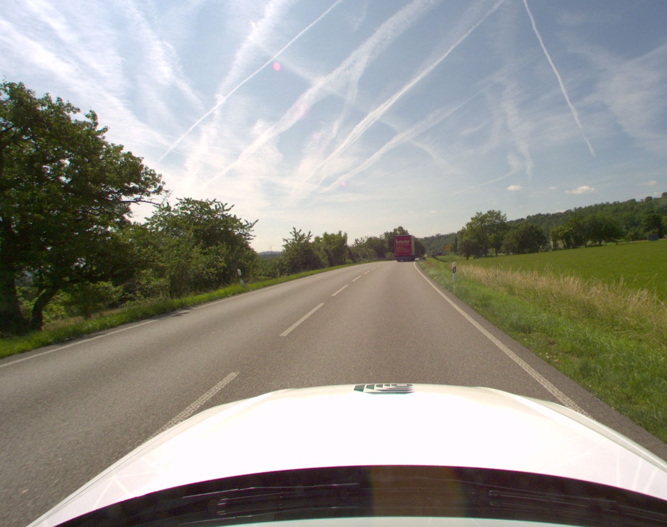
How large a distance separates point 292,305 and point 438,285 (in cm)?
724

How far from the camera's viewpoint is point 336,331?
687cm

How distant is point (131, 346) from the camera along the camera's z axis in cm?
658

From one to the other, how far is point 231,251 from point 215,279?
539 cm

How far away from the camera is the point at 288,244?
38521mm

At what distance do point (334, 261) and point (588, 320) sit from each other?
42.8 meters

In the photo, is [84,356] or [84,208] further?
[84,208]

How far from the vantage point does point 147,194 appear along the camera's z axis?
12.7m

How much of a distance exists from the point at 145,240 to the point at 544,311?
30256 mm

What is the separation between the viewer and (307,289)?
15.2 metres

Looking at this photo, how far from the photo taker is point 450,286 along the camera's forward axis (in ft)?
41.9

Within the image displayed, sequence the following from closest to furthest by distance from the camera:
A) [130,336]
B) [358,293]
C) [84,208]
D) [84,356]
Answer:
[84,356]
[130,336]
[358,293]
[84,208]

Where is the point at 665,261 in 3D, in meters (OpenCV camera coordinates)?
(20.83, -0.07, 20.04)

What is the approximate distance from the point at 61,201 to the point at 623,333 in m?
14.5

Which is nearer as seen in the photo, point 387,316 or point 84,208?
point 387,316

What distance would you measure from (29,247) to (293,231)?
85.6ft

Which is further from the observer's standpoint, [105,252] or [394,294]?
[105,252]

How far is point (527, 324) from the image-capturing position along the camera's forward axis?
637 centimetres

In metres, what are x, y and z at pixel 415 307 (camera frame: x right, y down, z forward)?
(2.23, 1.15, 9.39)

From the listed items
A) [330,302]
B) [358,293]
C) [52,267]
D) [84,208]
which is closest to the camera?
[330,302]

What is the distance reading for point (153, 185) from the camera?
44.3 ft

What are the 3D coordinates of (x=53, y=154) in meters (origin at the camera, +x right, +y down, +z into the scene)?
(-9.31, -3.66, 13.26)

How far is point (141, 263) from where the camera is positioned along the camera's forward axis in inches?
653
